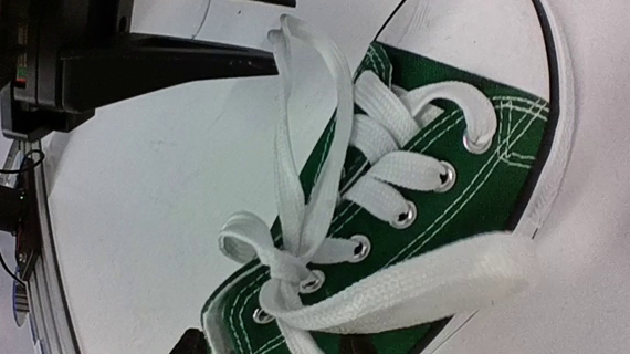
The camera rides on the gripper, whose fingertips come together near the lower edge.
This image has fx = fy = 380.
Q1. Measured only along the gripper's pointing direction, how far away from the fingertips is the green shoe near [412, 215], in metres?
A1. 0.030 metres more.

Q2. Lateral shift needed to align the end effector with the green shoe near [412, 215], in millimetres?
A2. Roughly 41 millimetres right.

